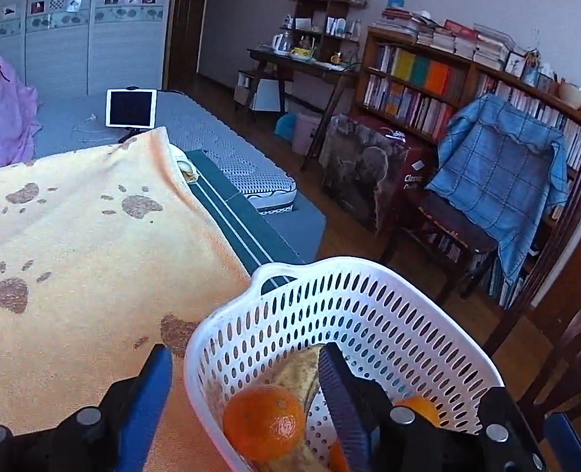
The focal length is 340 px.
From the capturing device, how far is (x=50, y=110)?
161.3 centimetres

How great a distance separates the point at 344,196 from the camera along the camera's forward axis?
6.508ft

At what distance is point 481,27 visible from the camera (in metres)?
1.286

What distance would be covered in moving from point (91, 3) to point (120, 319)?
3.684 m

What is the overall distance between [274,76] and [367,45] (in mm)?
1289

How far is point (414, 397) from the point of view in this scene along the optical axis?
0.654 ft

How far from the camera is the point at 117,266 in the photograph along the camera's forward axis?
0.840ft

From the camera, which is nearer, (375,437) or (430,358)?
(375,437)

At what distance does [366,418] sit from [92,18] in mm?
3813

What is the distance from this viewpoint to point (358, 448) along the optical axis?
7.3 cm

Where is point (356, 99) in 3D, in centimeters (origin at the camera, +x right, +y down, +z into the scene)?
(47.4, -94.1, 217.5)

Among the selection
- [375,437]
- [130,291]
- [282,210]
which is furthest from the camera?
[282,210]

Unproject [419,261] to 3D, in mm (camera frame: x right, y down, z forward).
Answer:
(709, 128, 1743)

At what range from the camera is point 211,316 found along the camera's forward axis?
162 millimetres

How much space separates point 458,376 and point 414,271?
1.556 meters

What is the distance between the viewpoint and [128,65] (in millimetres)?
2945

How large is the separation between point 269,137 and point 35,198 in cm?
268.7

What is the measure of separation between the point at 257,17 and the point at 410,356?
13.260ft

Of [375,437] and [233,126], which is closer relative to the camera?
[375,437]

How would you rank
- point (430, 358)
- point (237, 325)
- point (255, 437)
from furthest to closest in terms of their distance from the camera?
point (430, 358) → point (237, 325) → point (255, 437)

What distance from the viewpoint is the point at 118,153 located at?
38.6cm

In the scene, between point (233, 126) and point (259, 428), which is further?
point (233, 126)

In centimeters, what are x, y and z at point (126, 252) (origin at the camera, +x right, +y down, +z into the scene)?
(-14.4, 1.3, 27.1)
